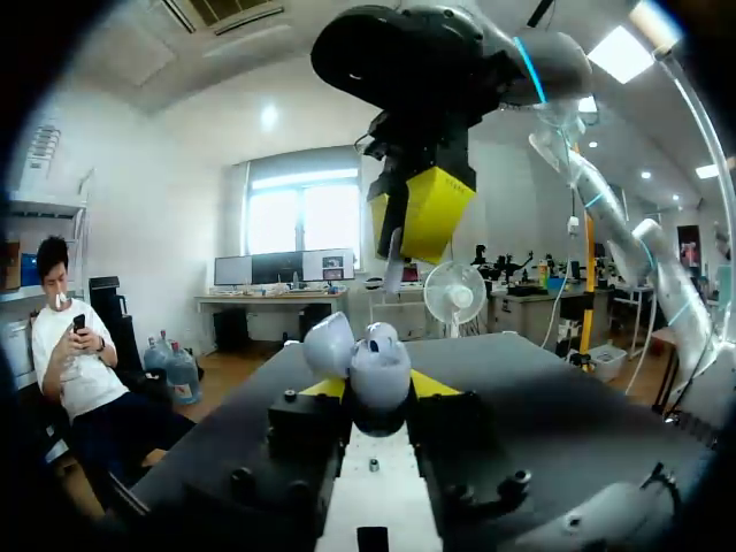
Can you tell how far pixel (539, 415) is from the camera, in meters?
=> 0.245 m
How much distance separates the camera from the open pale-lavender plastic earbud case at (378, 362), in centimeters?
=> 9.4 cm
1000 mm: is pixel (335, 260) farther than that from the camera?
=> Yes
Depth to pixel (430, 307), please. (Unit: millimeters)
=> 1217 mm
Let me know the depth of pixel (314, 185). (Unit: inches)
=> 113.7 in
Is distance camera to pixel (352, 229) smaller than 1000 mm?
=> No
